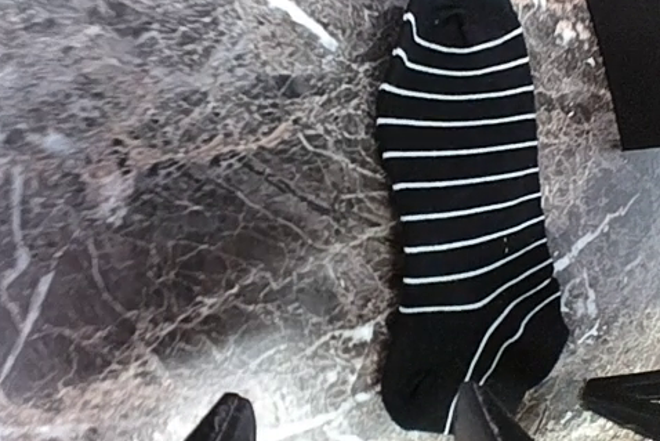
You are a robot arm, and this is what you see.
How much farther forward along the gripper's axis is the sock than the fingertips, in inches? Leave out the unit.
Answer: 2.9
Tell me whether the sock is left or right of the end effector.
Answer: right
